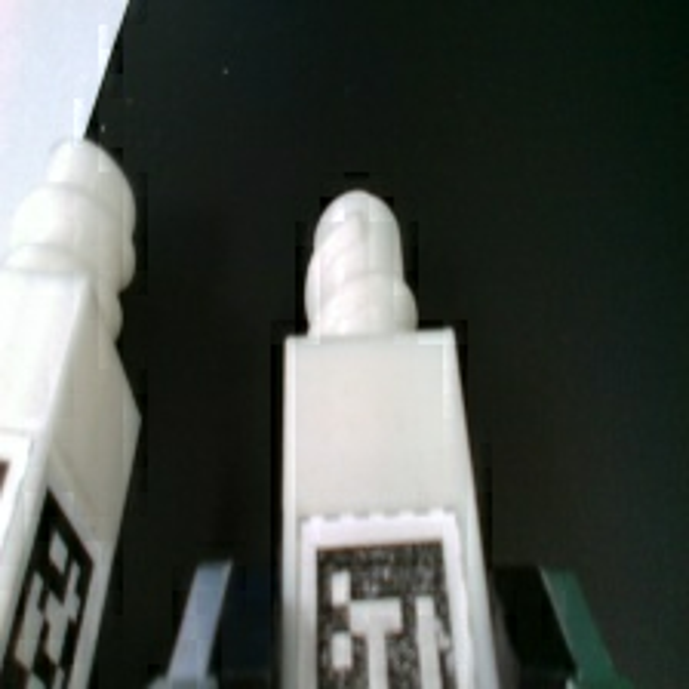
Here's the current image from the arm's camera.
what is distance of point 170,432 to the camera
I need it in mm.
Looking through the camera, point 170,432 is about 108 mm away.
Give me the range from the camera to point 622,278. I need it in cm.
The camera sees point 622,278 at a depth of 12.7 cm.
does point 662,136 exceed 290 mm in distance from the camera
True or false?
False
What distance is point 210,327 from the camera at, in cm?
The distance between the lens and point 210,327 is 11.8 cm.
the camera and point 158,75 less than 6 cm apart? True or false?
False
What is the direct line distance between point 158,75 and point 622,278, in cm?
In the real scene, point 158,75 and point 622,278 are separated by 13.6 cm, point to point.
